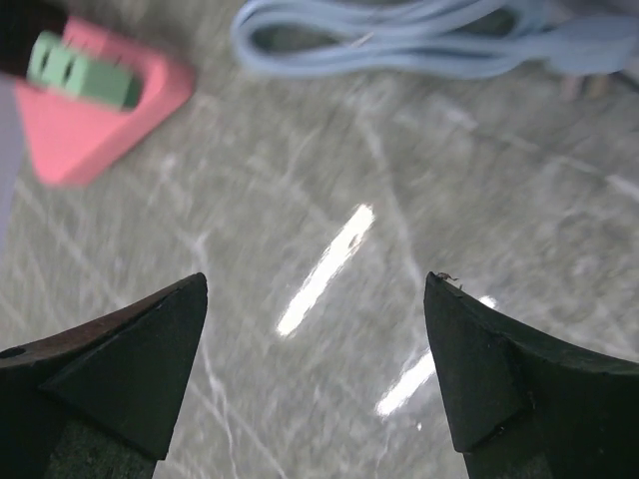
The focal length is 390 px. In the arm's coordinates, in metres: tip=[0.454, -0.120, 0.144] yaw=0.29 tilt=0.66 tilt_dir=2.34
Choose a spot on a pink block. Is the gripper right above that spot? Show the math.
Pink block: pixel (82, 137)
Where the gripper would land: (386, 211)
Error right in the picture ≈ -0.212 m
Error up in the picture ≈ 0.049 m
Picture right, in the arm's axes = (cos(yaw), sin(yaw)) = (cos(0.29), sin(0.29)) = (0.958, 0.286)
Picture up, in the arm's axes = (-sin(yaw), cos(yaw)) = (-0.286, 0.958)
Move = error right × picture right + error up × picture up = -0.212 × (0.958, 0.286) + 0.049 × (-0.286, 0.958) = (-0.217, -0.014) m
Target = tip + move = (0.454, -0.120) + (-0.217, -0.014) = (0.237, -0.134) m
Distance to move = √((-0.217)² + (-0.014)²) = 0.217 m
Lined up (within 0.02 m)? 0.217 ≥ 0.02, so no
